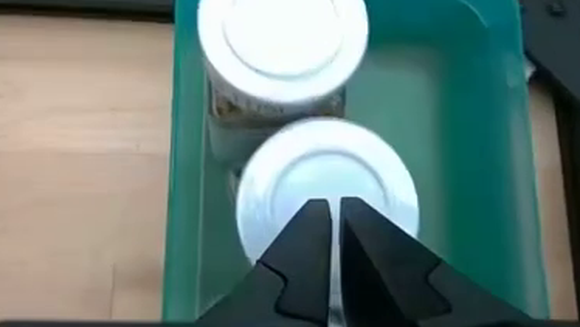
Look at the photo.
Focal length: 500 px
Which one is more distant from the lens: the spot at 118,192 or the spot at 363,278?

The spot at 118,192, I'd say.

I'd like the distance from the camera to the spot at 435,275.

It's roughly 2.8 inches from the lens.

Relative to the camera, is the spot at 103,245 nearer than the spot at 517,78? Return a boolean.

False

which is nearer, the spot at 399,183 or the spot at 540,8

Closer: the spot at 399,183

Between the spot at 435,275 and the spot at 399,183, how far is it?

Looks like 2.1 inches.

